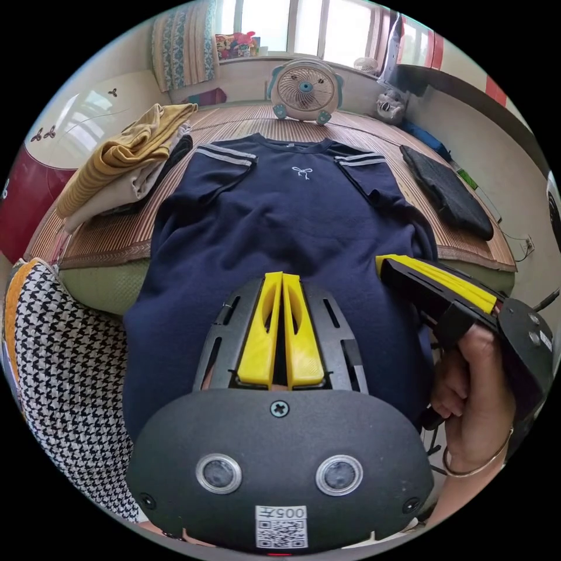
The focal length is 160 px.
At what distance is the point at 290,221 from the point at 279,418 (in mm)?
236

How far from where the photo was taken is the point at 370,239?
0.238m

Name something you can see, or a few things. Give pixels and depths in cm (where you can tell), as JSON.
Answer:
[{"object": "woven bed mat", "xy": [245, 118]}, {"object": "small fan", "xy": [304, 88]}, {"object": "navy blue short-sleeve shirt", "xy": [280, 223], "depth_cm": 23.0}, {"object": "person", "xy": [480, 403]}]

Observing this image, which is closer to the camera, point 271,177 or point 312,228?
point 312,228

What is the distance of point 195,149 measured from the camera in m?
0.348

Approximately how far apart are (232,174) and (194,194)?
0.096 meters

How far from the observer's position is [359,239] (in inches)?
9.36

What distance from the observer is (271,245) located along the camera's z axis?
0.219 metres

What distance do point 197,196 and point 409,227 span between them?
0.373m

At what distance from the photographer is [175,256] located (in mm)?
200

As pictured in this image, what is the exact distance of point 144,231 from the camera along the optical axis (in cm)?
22.6

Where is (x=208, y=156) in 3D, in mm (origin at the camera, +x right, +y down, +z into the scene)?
(-171, -295, 289)

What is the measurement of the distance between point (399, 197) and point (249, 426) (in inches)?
15.66

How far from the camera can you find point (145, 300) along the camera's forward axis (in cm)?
16.6

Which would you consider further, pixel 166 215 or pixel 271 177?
pixel 271 177

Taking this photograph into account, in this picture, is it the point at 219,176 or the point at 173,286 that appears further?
the point at 219,176

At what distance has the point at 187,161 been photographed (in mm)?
311

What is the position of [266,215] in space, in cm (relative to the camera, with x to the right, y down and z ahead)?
(-2.5, -10.4, 23.5)
